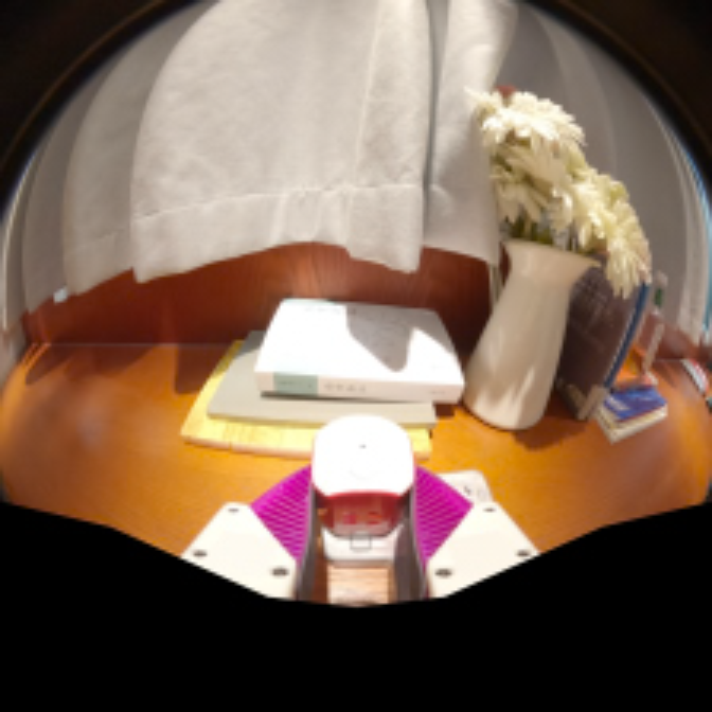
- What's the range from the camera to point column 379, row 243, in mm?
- 213 millimetres
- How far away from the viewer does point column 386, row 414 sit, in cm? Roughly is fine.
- 28 centimetres
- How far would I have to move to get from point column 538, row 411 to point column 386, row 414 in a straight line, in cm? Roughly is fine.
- 20 centimetres
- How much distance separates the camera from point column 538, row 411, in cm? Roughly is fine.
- 29 centimetres
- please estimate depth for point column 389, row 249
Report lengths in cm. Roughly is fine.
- 21 centimetres
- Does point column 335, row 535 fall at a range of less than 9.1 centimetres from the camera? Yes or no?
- no
